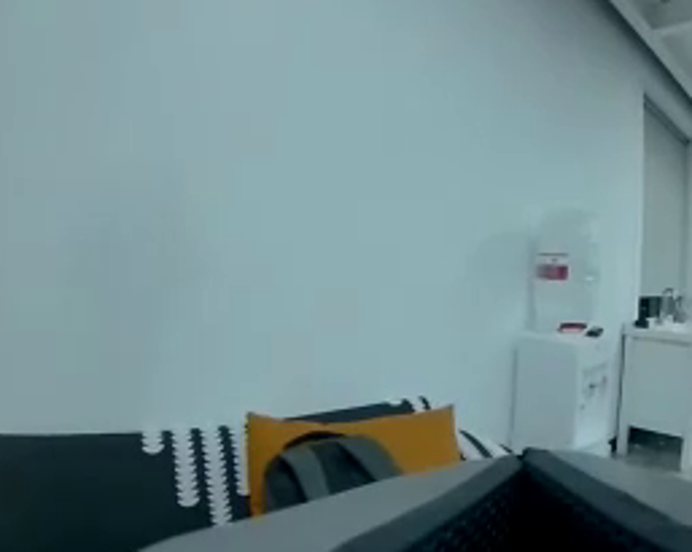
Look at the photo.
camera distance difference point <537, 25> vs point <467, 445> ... 0.39 m
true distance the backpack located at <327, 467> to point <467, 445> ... 0.49 m
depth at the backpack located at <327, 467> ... 0.84 m
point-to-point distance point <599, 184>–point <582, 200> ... 0.20 m
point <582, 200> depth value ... 1.71 m
